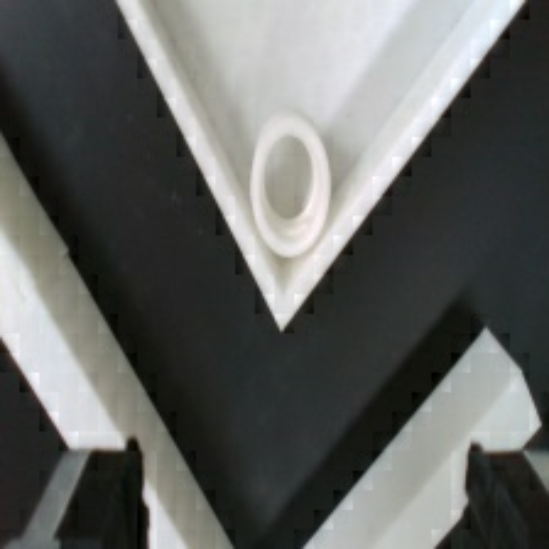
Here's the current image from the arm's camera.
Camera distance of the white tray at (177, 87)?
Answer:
5.8 inches or so.
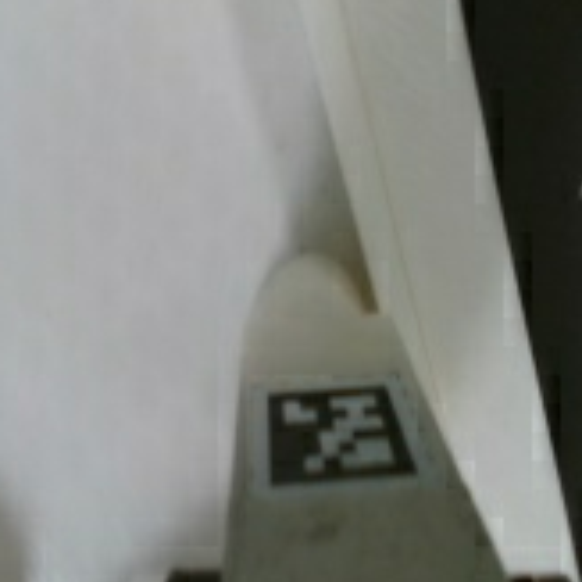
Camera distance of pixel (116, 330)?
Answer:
5.6 inches or so.
